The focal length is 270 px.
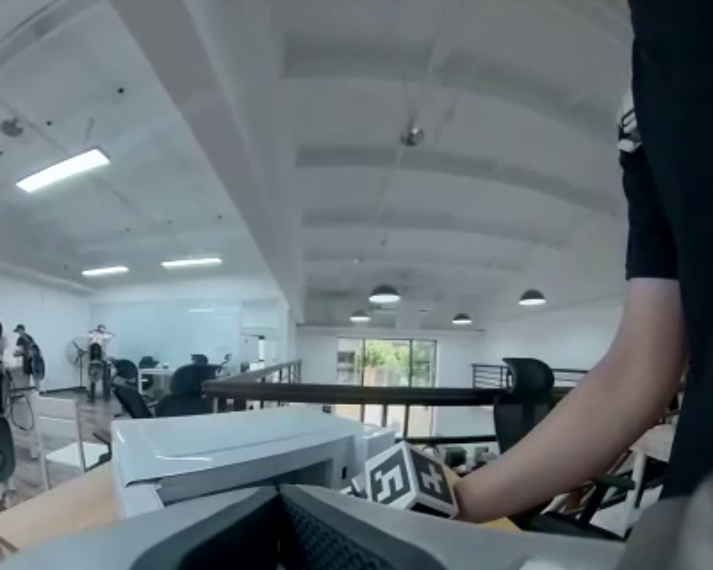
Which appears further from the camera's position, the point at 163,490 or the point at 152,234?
the point at 152,234

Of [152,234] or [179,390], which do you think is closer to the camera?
[179,390]

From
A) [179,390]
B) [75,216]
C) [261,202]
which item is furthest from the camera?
[75,216]

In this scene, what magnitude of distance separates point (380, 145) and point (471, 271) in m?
3.897

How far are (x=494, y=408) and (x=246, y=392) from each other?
101.7 centimetres

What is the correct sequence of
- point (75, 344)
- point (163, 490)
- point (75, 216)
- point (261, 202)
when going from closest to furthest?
point (163, 490)
point (261, 202)
point (75, 216)
point (75, 344)

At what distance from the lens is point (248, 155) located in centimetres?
136.0

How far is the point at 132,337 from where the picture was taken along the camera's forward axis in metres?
4.110

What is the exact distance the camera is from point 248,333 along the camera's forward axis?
4717mm

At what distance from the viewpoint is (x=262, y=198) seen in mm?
1776

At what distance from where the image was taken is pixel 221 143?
1202 mm

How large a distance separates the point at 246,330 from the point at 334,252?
2372mm

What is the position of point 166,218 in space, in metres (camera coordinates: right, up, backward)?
(-3.092, 1.298, -3.874)

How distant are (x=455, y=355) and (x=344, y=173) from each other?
4.298m

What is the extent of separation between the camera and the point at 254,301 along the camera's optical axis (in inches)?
194.96

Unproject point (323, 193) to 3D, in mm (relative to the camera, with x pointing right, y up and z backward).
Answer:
(-454, 1394, -4101)

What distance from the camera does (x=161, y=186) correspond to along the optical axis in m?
3.173

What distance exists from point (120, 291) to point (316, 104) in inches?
206.80

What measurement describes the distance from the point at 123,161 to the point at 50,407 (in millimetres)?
3132

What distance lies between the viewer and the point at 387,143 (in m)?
3.281

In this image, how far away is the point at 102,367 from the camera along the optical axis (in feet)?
11.590

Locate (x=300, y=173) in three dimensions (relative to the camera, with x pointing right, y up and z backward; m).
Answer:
(-0.705, 1.549, -3.648)
